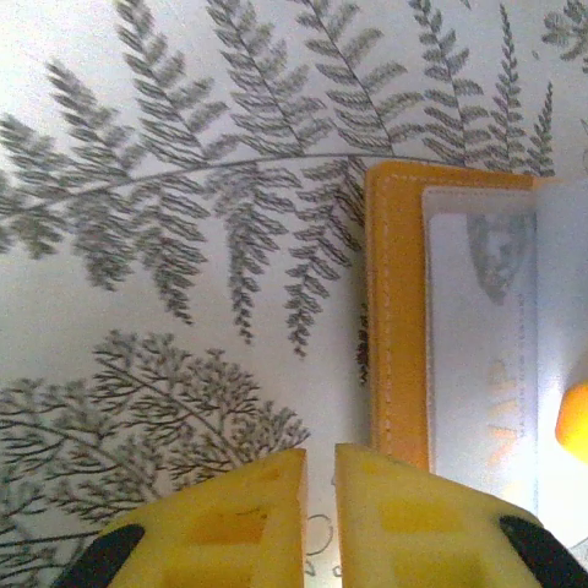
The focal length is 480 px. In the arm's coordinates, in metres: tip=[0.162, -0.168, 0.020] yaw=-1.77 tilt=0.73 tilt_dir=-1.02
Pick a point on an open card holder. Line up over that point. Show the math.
Open card holder: pixel (397, 305)
Spot straight below the gripper: (299, 457)
Gap right in the image ≈ 0.018 m
Gap up in the image ≈ 0.032 m
Image right, in the arm's axes = (cos(yaw), sin(yaw)) = (cos(-1.77), sin(-1.77)) = (-0.198, -0.980)
Image up, in the arm's axes = (-sin(yaw), cos(yaw)) = (0.980, -0.198)
Move = gap right × image right + gap up × image up = 0.018 × (-0.198, -0.980) + 0.032 × (0.980, -0.198) = (0.028, -0.024) m
Goal = tip + move = (0.162, -0.168) + (0.028, -0.024) = (0.190, -0.192) m
Length of the move = √(0.028² + (-0.024)²) = 0.037 m
Already lined up (within 0.02 m)? 0.037 ≥ 0.02, so no
